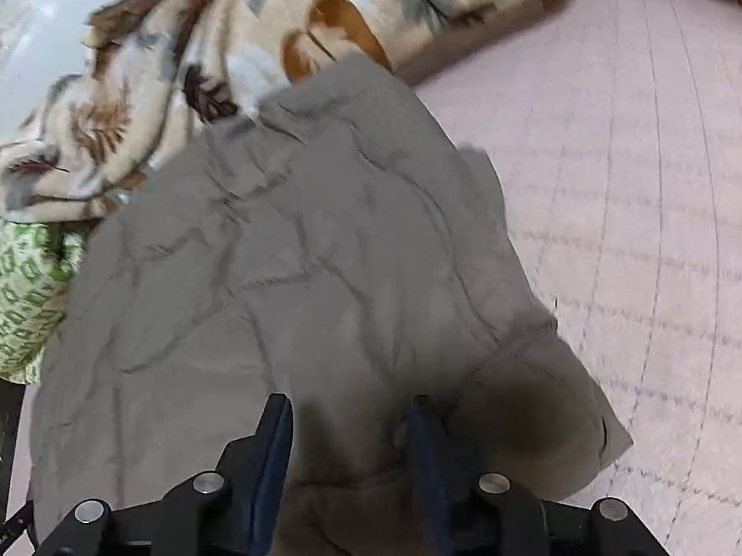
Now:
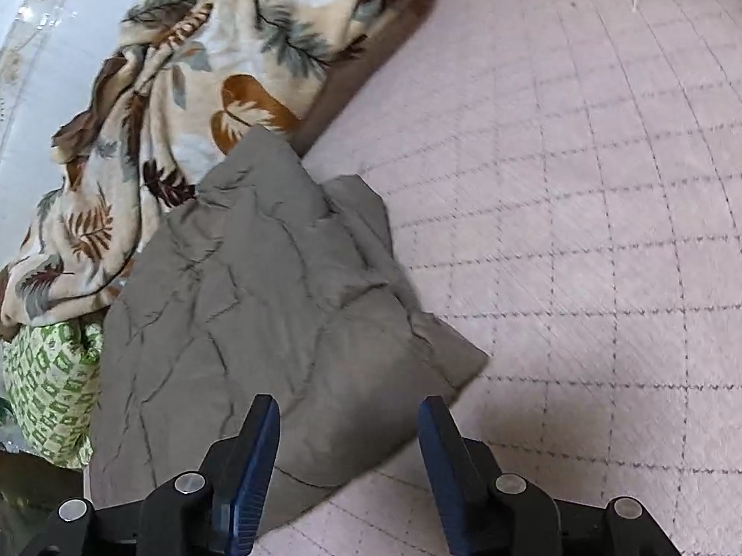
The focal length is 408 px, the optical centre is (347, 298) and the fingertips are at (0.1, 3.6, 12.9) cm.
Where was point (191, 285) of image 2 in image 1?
[224, 226]
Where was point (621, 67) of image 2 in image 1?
out of view
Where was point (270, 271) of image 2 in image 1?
[373, 244]
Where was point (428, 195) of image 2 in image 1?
[565, 209]
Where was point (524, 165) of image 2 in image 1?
[692, 219]
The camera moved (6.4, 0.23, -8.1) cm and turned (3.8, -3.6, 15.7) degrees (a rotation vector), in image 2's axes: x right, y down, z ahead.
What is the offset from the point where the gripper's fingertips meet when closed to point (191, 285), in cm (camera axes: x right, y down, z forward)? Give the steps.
In image 1: (224, 226)
Lens distortion: too large to triangulate
Depth by eye ≈ 32.3 cm
Right of the camera ≈ -13.0 cm
Down from the camera ≈ -1.1 cm
From the fingertips = (right, down, depth) − fingertips = (-13.0, -1.1, 32.3) − (0.1, 3.6, 12.9) = (-13.1, -4.7, 19.4) cm
Between the fingers? no
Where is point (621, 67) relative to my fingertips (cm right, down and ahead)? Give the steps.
In image 1: out of view, so can't triangulate
Depth by eye ≈ 18.8 cm
Right of the camera ≈ 17.9 cm
Down from the camera ≈ -15.1 cm
From the fingertips = (right, down, depth) − fingertips = (17.9, -15.1, 18.8) − (0.1, 3.6, 12.9) = (17.8, -18.7, 5.9) cm
Between the fingers? no
